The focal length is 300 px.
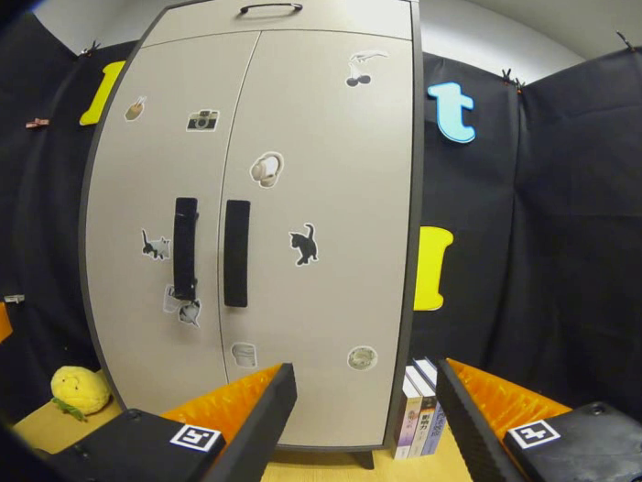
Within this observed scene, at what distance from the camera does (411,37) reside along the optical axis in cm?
36.0

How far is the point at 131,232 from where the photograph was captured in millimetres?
377

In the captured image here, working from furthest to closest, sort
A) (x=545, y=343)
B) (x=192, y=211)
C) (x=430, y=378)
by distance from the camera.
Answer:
(x=545, y=343) → (x=430, y=378) → (x=192, y=211)

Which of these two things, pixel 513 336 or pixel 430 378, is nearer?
pixel 430 378

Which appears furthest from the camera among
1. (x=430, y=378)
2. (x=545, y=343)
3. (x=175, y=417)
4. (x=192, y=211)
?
(x=545, y=343)

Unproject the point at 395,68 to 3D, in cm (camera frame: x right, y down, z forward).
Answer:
(10.2, -29.7, 36.1)

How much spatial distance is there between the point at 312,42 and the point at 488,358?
4.405ft

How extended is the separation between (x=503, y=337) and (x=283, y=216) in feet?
3.415

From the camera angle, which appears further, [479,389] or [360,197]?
[360,197]

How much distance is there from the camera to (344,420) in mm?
405

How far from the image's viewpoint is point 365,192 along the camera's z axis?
14.79 inches

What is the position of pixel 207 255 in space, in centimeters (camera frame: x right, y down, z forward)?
(-15.6, 2.2, 38.1)

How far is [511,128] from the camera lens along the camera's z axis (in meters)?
0.942

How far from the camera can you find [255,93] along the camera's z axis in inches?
14.41

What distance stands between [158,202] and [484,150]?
108.8 centimetres

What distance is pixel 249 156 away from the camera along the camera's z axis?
37.2cm

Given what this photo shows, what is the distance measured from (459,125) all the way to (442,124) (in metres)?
0.071

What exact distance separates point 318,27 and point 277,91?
0.526 feet

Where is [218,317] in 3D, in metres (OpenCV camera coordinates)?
(-0.148, 0.122, 0.388)

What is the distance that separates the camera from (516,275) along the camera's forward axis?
930 mm

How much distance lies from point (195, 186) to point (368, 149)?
24.3 cm

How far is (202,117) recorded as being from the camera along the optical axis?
1.207ft

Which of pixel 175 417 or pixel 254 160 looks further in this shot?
pixel 254 160
